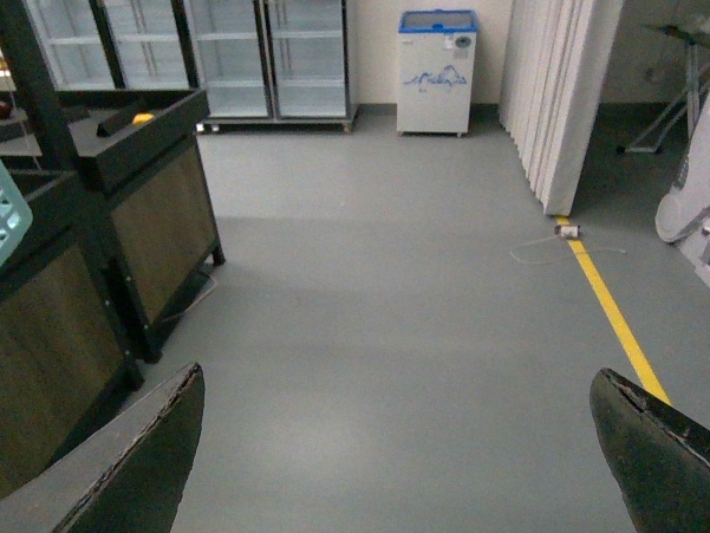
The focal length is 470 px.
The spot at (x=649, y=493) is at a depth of 81 mm.
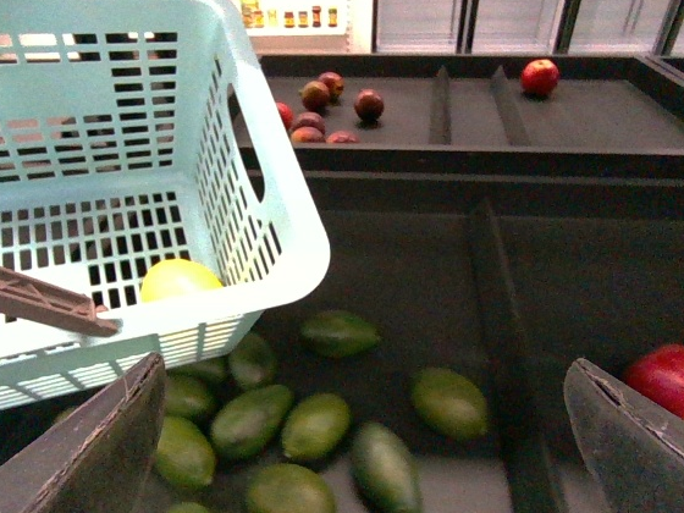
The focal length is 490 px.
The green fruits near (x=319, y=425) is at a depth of 460 mm.
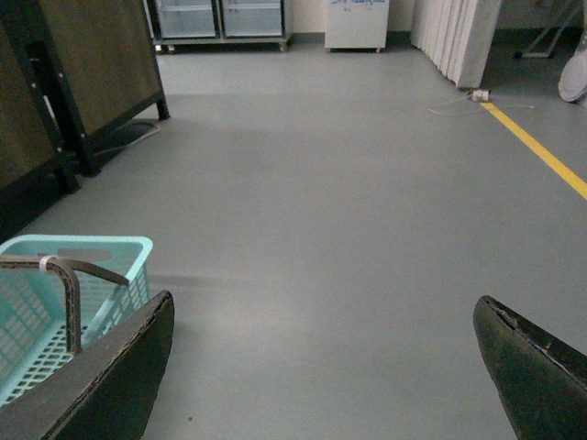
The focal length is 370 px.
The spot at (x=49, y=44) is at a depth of 1108 mm.
